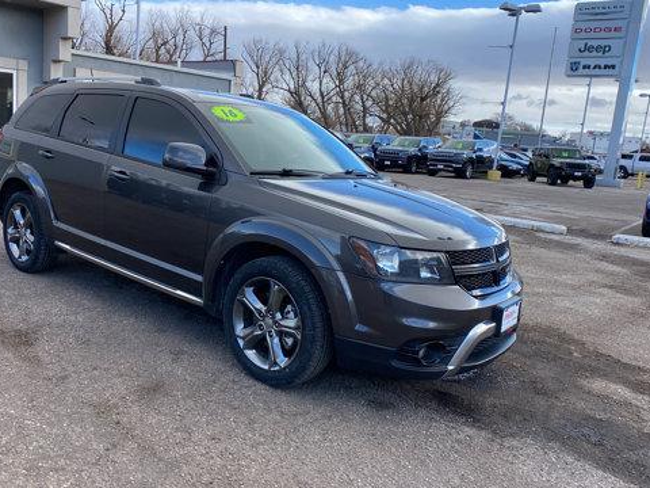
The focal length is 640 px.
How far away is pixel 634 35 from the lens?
29317 mm

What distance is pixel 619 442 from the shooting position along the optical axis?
145 inches

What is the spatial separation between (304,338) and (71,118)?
3094 millimetres

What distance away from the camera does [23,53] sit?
13.4 metres

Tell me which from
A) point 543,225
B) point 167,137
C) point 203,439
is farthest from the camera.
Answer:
point 543,225

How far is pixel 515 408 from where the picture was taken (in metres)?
3.97

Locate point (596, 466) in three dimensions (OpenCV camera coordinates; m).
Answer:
(1.40, 1.15, 3.38)

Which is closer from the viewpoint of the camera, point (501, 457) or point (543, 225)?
point (501, 457)

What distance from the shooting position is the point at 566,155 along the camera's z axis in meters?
30.0

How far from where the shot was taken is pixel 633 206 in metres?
19.7

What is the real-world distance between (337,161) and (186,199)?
130cm

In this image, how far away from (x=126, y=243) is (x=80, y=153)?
97 centimetres

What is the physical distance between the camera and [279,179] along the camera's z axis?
4.15 meters

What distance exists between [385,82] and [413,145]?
121ft

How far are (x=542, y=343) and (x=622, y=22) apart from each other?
1138 inches

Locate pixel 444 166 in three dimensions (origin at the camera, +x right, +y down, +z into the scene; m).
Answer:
(5.07, -3.31, 27.34)

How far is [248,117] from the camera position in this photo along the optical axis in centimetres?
476

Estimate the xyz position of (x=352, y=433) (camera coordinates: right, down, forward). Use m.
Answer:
(0.15, 1.03, 3.46)

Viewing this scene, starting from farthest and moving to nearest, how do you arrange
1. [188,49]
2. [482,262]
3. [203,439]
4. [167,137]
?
[188,49]
[167,137]
[482,262]
[203,439]

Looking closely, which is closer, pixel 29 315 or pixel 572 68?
pixel 29 315

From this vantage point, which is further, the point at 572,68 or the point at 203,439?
the point at 572,68

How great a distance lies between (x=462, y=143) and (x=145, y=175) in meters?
25.7

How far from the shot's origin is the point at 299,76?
66.3 metres
